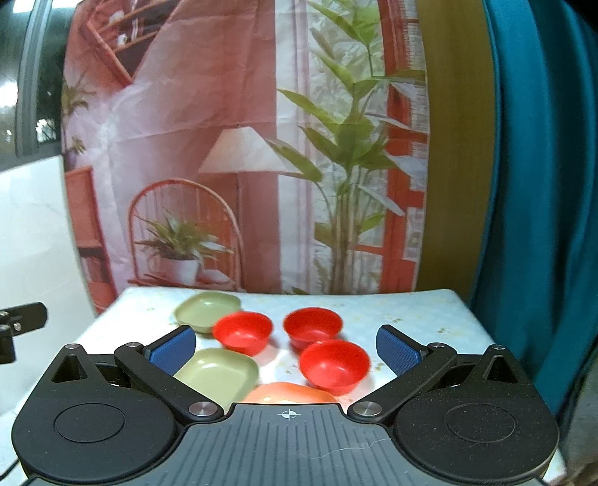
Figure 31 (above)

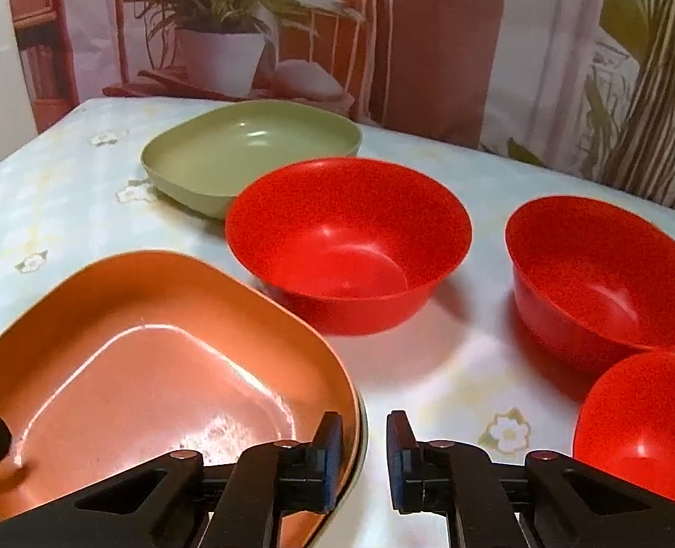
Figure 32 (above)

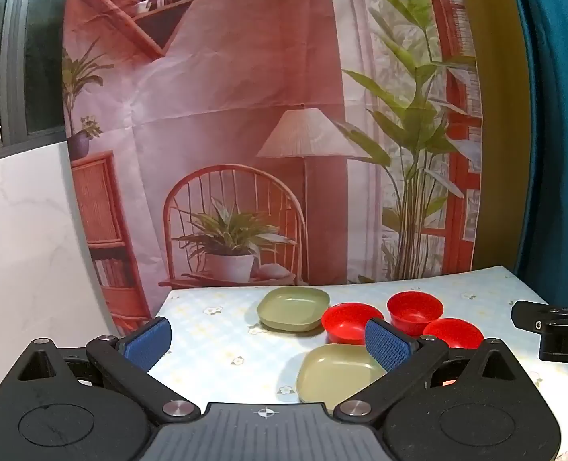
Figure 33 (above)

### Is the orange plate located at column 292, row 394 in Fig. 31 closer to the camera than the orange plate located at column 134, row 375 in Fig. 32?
no

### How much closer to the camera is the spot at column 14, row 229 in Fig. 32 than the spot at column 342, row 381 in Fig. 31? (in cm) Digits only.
13.3

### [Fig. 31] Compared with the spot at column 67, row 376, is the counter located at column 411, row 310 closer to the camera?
no

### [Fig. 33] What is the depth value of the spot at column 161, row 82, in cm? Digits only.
70.7

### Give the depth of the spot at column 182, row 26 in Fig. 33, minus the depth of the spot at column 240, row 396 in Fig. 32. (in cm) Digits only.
47.4

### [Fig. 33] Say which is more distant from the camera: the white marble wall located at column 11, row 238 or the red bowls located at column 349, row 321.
white marble wall

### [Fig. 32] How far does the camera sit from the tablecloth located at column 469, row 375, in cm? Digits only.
21.8

